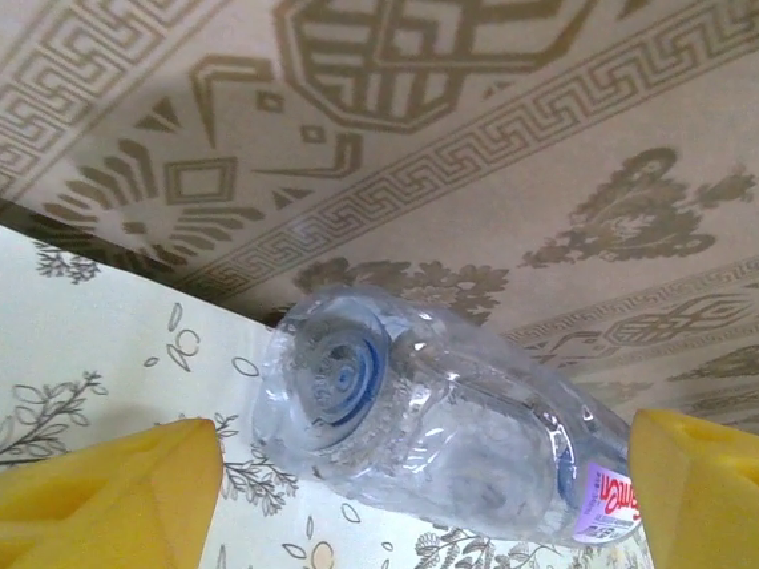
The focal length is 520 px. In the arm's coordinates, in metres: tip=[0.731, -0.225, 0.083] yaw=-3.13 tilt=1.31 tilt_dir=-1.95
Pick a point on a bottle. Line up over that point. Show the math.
Bottle: pixel (394, 402)
Going straight down, the gripper lands at: (320, 464)
Gap right in the image: about 0.007 m
Gap up in the image: about 0.012 m
Image right, in the arm's axes = (cos(yaw), sin(yaw)) = (cos(-3.13), sin(-3.13)) = (-1.000, -0.012)
Image up, in the arm's axes = (-sin(yaw), cos(yaw)) = (0.012, -1.000)
Move = gap right * image right + gap up * image up = 0.007 * (-1.000, -0.012) + 0.012 * (0.012, -1.000) = (-0.007, -0.012) m
Target = tip + move = (0.731, -0.225) + (-0.007, -0.012) = (0.724, -0.237) m
Length of the move = sqrt((-0.007)^2 + (-0.012)^2) = 0.014 m
Already lined up (within 0.02 m)? 0.014 < 0.02, so yes
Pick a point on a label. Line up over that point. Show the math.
Label: pixel (609, 516)
Going straight down, the gripper lands at: (320, 464)
Gap right in the image: about 0.108 m
Gap up in the image: about 0.002 m
Image right, in the arm's axes = (cos(yaw), sin(yaw)) = (cos(-3.13), sin(-3.13)) = (-1.000, -0.012)
Image up, in the arm's axes = (-sin(yaw), cos(yaw)) = (0.012, -1.000)
Move = gap right * image right + gap up * image up = 0.108 * (-1.000, -0.012) + 0.002 * (0.012, -1.000) = (-0.108, -0.003) m
Target = tip + move = (0.731, -0.225) + (-0.108, -0.003) = (0.623, -0.228) m
Length of the move = sqrt((-0.108)^2 + (-0.003)^2) = 0.108 m
Already lined up (within 0.02 m)? 0.108 >= 0.02, so no
